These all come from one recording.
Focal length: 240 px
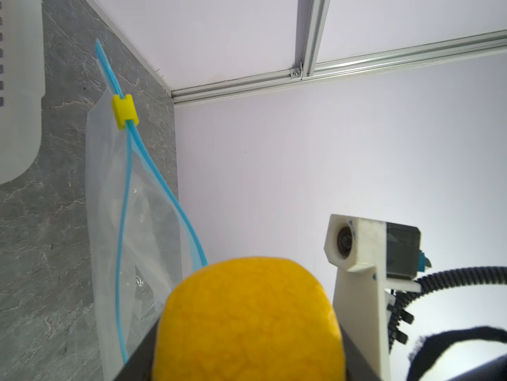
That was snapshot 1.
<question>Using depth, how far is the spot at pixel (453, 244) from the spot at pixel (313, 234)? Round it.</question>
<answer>The spot at pixel (453, 244) and the spot at pixel (313, 234) sit about 34 centimetres from each other.</answer>
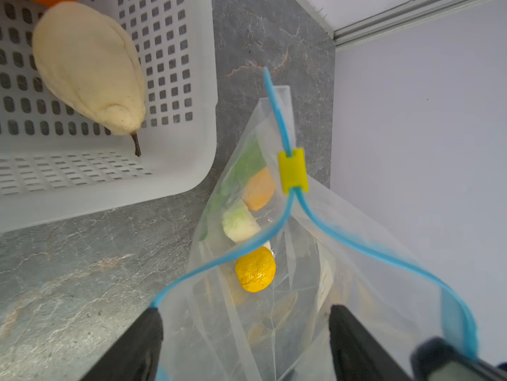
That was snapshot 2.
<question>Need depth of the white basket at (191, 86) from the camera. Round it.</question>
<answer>The distance between the lens and the white basket at (191, 86) is 19 centimetres.</answer>
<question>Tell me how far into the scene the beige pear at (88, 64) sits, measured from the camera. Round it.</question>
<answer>The distance from the camera to the beige pear at (88, 64) is 15 centimetres.</answer>
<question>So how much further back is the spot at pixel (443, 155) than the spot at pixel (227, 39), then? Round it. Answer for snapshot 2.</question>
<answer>Behind the spot at pixel (227, 39), at a greater camera distance, sits the spot at pixel (443, 155), by 20 centimetres.</answer>
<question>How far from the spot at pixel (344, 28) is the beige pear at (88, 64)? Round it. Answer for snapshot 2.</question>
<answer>The segment joining the beige pear at (88, 64) and the spot at pixel (344, 28) has a length of 66 centimetres.</answer>
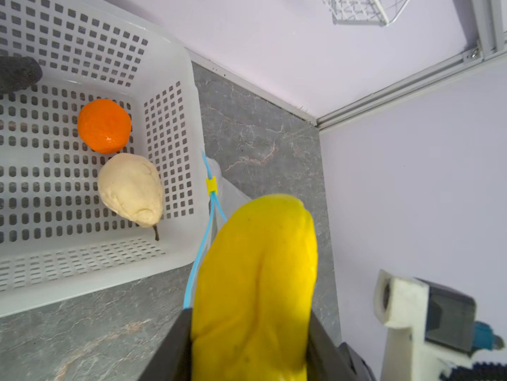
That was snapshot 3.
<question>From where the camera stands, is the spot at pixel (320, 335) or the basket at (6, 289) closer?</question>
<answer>Of the spot at pixel (320, 335) and the basket at (6, 289), the camera is closer to the spot at pixel (320, 335).</answer>
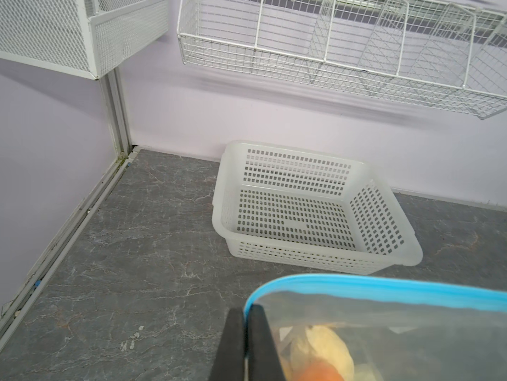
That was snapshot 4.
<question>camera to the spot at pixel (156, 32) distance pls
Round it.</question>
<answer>From the lens, the spot at pixel (156, 32) is about 41 centimetres away.</answer>
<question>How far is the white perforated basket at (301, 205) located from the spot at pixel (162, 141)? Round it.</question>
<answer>In the real scene, the white perforated basket at (301, 205) and the spot at pixel (162, 141) are separated by 41 centimetres, point to point.</answer>
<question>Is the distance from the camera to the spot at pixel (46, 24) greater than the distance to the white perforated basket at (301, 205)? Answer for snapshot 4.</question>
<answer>no</answer>
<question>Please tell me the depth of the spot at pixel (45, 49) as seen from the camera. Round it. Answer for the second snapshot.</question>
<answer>The spot at pixel (45, 49) has a depth from the camera of 14 centimetres.</answer>
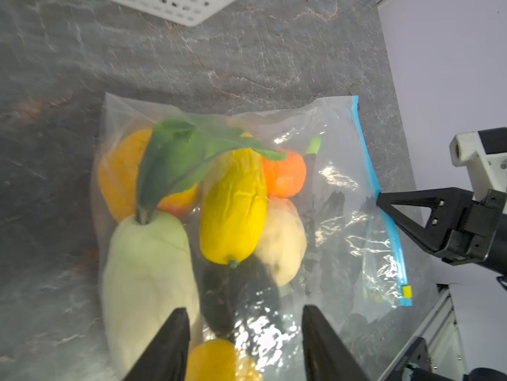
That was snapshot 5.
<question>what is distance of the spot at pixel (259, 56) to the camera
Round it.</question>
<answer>From the lens, the spot at pixel (259, 56) is about 30 centimetres away.</answer>
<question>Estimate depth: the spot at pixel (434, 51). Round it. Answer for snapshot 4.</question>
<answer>The spot at pixel (434, 51) has a depth from the camera of 50 centimetres.</answer>
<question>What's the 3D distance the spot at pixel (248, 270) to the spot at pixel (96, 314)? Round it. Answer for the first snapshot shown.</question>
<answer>Straight-line distance, the spot at pixel (248, 270) to the spot at pixel (96, 314): 36 centimetres.</answer>
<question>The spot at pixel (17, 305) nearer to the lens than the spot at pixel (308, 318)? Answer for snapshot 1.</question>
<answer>no</answer>
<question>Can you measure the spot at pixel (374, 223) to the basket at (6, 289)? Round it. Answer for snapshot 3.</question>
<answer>Between the spot at pixel (374, 223) and the basket at (6, 289), the distance is 71 centimetres.</answer>
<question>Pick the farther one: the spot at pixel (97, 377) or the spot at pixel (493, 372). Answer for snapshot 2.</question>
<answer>Of the spot at pixel (97, 377) and the spot at pixel (493, 372), the one with the larger depth is the spot at pixel (493, 372).</answer>
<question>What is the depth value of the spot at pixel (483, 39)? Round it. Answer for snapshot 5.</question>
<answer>The camera sees the spot at pixel (483, 39) at a depth of 53 centimetres.</answer>
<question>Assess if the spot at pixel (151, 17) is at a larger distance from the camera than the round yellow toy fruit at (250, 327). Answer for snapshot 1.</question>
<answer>yes</answer>
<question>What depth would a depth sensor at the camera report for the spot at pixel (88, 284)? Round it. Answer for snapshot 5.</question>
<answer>From where the picture was taken, the spot at pixel (88, 284) is about 16 centimetres away.</answer>
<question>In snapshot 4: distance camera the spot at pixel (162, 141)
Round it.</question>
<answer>The spot at pixel (162, 141) lies at roughly 66 centimetres from the camera.</answer>
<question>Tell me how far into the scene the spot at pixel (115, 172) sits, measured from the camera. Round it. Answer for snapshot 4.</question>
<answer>The distance from the camera to the spot at pixel (115, 172) is 58 centimetres.</answer>
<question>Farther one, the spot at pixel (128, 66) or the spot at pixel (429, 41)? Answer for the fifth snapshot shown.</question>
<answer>Looking at the spot at pixel (128, 66) and the spot at pixel (429, 41), the one further back is the spot at pixel (429, 41).</answer>
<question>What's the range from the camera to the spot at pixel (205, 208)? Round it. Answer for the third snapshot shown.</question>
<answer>The spot at pixel (205, 208) is at a depth of 28 centimetres.</answer>
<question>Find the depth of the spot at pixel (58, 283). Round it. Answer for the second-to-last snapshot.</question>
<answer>The spot at pixel (58, 283) appears at a camera distance of 37 centimetres.</answer>
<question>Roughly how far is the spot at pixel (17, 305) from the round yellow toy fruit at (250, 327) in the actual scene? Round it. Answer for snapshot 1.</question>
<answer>The spot at pixel (17, 305) and the round yellow toy fruit at (250, 327) sit about 29 centimetres from each other.</answer>
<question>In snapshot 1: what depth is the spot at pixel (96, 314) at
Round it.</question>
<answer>Measured from the camera, the spot at pixel (96, 314) is 32 centimetres away.</answer>
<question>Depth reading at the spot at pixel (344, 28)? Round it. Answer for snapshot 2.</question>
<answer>The camera's distance to the spot at pixel (344, 28) comes out to 62 centimetres.</answer>
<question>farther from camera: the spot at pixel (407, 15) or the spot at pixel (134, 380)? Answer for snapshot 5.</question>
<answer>Of the pair the spot at pixel (407, 15) and the spot at pixel (134, 380), the one farther out is the spot at pixel (407, 15).</answer>
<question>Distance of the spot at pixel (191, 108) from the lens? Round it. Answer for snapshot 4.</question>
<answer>Measured from the camera, the spot at pixel (191, 108) is 60 centimetres away.</answer>
